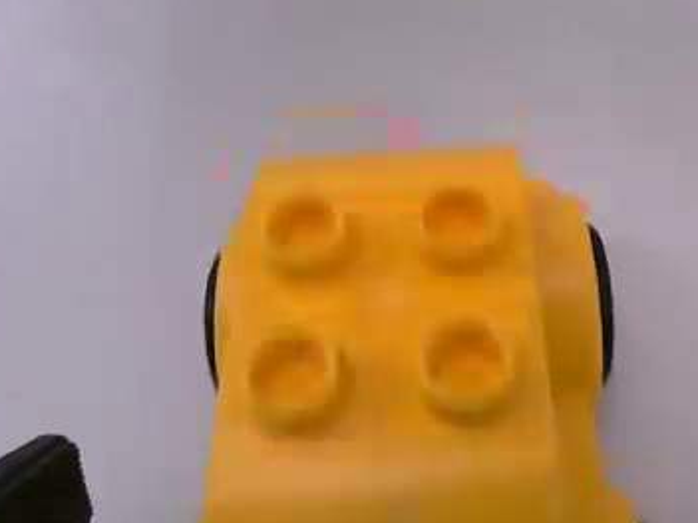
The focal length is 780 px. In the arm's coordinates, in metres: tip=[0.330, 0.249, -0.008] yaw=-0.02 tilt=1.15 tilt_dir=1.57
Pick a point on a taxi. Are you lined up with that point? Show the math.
Taxi: at (394, 442)
Spot straight below the gripper: (459, 475)
Offset right in the image ≈ -0.005 m
Offset up in the image ≈ -0.004 m
Image right, in the arm's axes = (cos(yaw), sin(yaw)) = (cos(-0.02), sin(-0.02)) = (1.000, -0.020)
Image up, in the arm's axes = (-sin(yaw), cos(yaw)) = (0.020, 1.000)
Move = offset right × image right + offset up × image up = -0.005 × (1.000, -0.020) + (-0.004) × (0.020, 1.000) = (-0.005, -0.004) m
Goal = tip + move = (0.330, 0.249) + (-0.005, -0.004) = (0.325, 0.245) m
Distance to move = √((-0.005)² + (-0.004)²) = 0.006 m
Lined up (within 0.02 m)? 0.006 < 0.02, so yes
